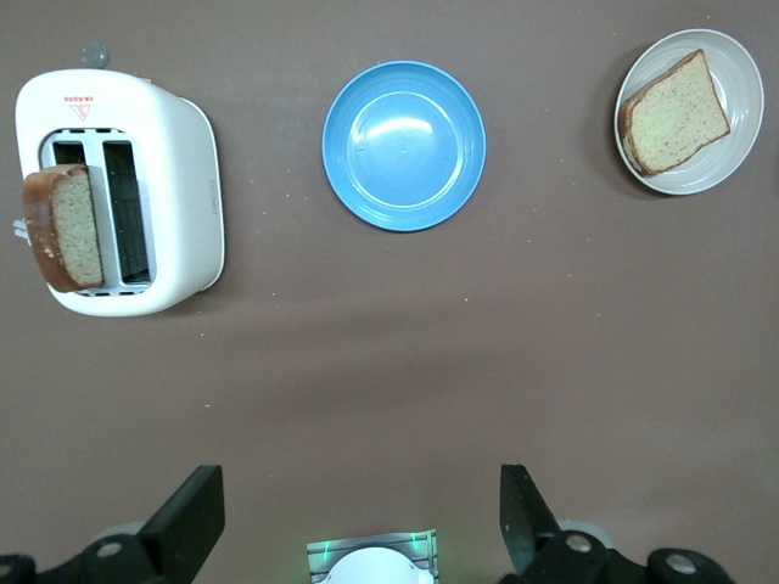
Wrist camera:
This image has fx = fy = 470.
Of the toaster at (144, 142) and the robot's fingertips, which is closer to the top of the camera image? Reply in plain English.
The toaster at (144, 142) is closer to the top edge than the robot's fingertips.
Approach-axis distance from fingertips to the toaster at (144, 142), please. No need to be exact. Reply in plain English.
Projected onto the approach axis, the distance from the fingertips to the toaster at (144, 142) comes to 267 mm.
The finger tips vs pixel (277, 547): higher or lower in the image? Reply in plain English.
In the image, the finger tips appear higher than pixel (277, 547).
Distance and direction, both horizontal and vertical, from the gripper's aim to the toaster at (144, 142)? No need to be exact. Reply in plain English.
The planar move that aligns the end effector with the toaster at (144, 142) is 212 mm left and 177 mm up.
